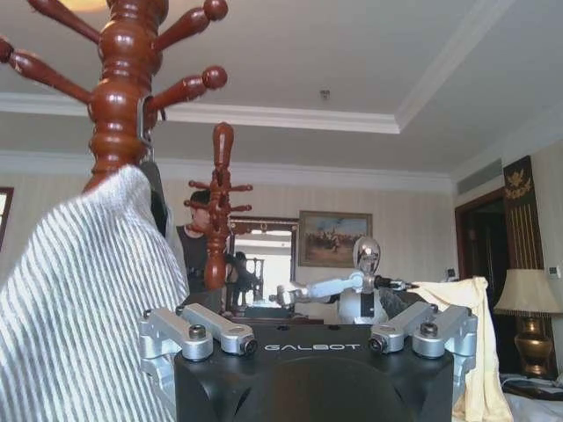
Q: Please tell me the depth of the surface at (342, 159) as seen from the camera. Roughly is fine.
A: 3.7 m.
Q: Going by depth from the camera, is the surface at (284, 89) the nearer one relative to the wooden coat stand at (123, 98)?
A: Nope.
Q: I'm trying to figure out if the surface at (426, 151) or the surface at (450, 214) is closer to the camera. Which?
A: The surface at (426, 151).
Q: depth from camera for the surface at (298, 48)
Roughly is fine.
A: 2.2 m.
